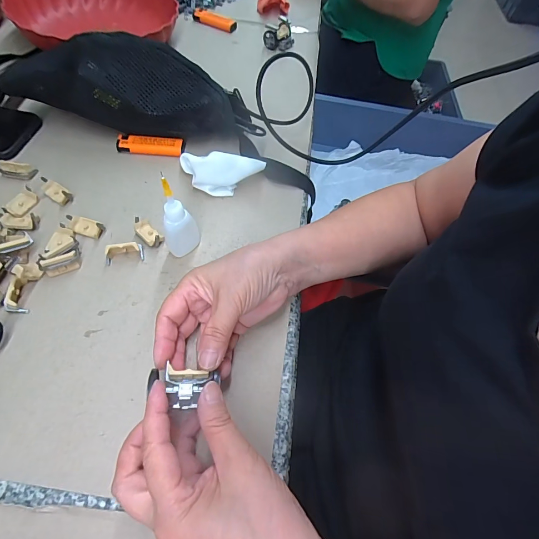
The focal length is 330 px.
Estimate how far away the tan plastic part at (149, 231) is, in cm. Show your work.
Edge pixels: (134, 217), (160, 243)
Physical size ≈ 3.9 cm
Apparent size = √((160 - 134)² + (243 - 217)²) = 37 px
Depth = focal length × physical size / apparent size = 330 × 3.9 / 37 = 34.8 cm
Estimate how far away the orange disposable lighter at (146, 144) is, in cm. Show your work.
Edge pixels: (116, 143), (183, 148)
Physical size ≈ 8.7 cm
Apparent size = √((183 - 116)² + (148 - 143)²) = 67 px
Depth = focal length × physical size / apparent size = 330 × 8.7 / 67 = 42.9 cm
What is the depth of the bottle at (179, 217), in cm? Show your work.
Edge pixels: (163, 176), (173, 256)
Physical size ≈ 7.7 cm
Apparent size = √((173 - 163)² + (256 - 176)²) = 81 px
Depth = focal length × physical size / apparent size = 330 × 7.7 / 81 = 31.4 cm
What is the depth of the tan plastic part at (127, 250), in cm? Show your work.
Edge pixels: (105, 255), (143, 250)
Physical size ≈ 3.9 cm
Apparent size = √((143 - 105)² + (255 - 250)²) = 38 px
Depth = focal length × physical size / apparent size = 330 × 3.9 / 38 = 33.9 cm
